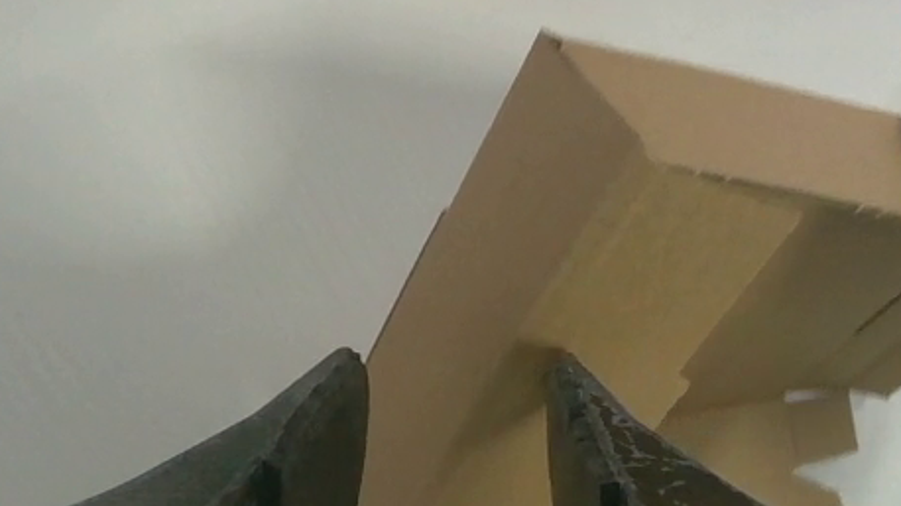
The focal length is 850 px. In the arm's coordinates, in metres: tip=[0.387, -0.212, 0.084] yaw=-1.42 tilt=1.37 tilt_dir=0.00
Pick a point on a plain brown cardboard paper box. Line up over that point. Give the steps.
Plain brown cardboard paper box: at (671, 237)
Where the gripper would land: (271, 449)
Gap right in the image ≈ 0.020 m
Gap up in the image ≈ 0.018 m
Image right, in the arm's axes = (cos(yaw), sin(yaw)) = (cos(-1.42), sin(-1.42)) = (0.150, -0.989)
Image up, in the arm's axes = (-sin(yaw), cos(yaw)) = (0.989, 0.150)
Move = gap right × image right + gap up × image up = 0.020 × (0.150, -0.989) + 0.018 × (0.989, 0.150) = (0.021, -0.017) m
Goal = tip + move = (0.387, -0.212) + (0.021, -0.017) = (0.408, -0.229) m
Length of the move = √(0.021² + (-0.017)²) = 0.027 m
Lined up before moving (within 0.02 m)? 0.027 ≥ 0.02, so no
